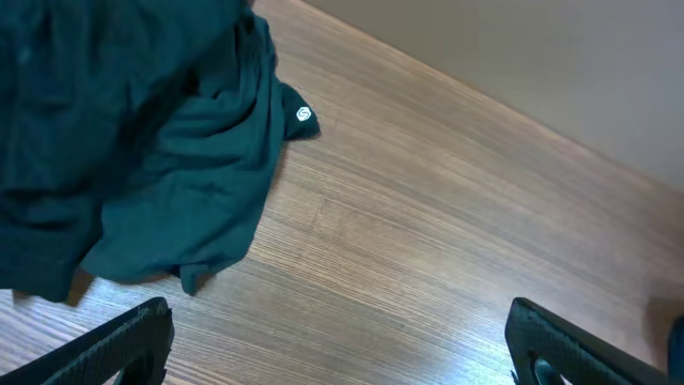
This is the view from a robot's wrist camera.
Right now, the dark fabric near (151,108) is 31 cm from the gripper tips.
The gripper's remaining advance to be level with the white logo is 37 cm.
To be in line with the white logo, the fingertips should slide 5 cm to the left.
